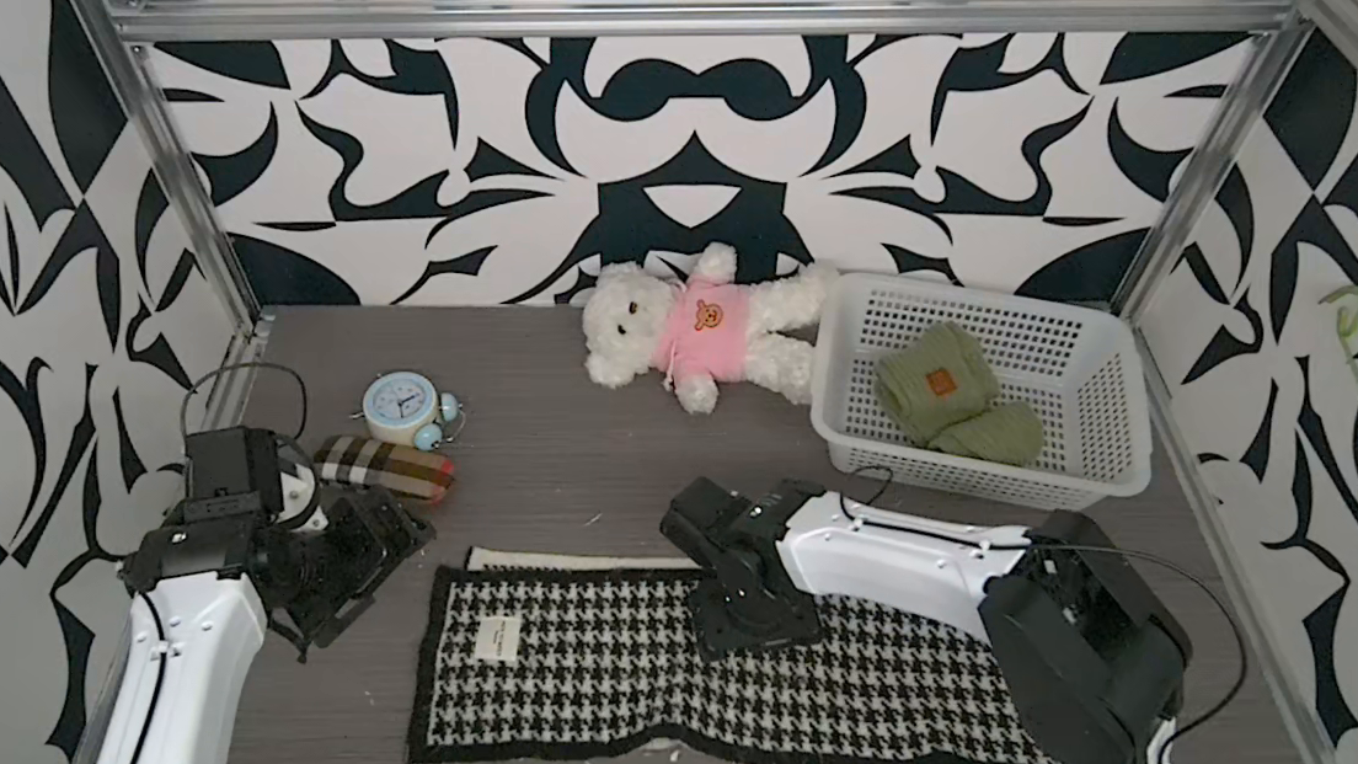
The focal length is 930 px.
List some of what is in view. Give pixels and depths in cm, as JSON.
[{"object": "white plastic basket", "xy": [1027, 397], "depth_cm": 112.6}, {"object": "white teddy bear pink shirt", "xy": [705, 327], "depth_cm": 109.3}, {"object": "small blue alarm clock", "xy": [396, 405], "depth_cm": 106.5}]
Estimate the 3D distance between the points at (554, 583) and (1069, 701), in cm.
56.6
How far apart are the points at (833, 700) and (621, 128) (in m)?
0.656
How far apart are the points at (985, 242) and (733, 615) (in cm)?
66.0
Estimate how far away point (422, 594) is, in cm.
95.9
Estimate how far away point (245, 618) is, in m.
0.546
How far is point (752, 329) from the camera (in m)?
1.109
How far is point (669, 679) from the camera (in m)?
0.893
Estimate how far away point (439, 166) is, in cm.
110.4
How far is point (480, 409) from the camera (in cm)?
109.2
